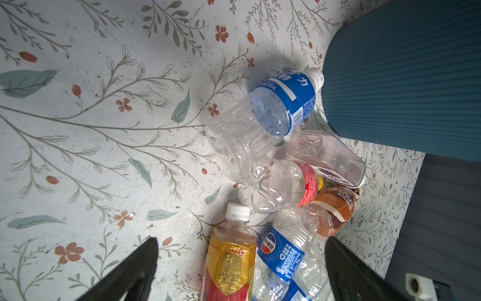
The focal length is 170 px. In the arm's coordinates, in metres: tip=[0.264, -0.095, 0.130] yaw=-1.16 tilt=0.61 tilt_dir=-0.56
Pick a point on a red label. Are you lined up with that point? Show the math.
Red label: at (309, 173)
Where the gripper would land if lowered vertically: (187, 184)
Offset right in the picture: about 0.147 m
Offset up in the picture: about 0.004 m
Picture right, in the arm's axes = (cos(yaw), sin(yaw)) = (cos(-1.16), sin(-1.16)) = (0.399, -0.917)
Picture up, in the arm's axes = (-sin(yaw), cos(yaw)) = (0.917, 0.399)
Move = offset right * picture right + offset up * picture up = 0.147 * (0.399, -0.917) + 0.004 * (0.917, 0.399) = (0.062, -0.133) m
Target = tip + move = (0.264, -0.095) + (0.062, -0.133) = (0.326, -0.228) m
Distance to move = sqrt(0.062^2 + (-0.133)^2) = 0.147 m
Lined up (within 0.02 m)? 0.147 >= 0.02, so no
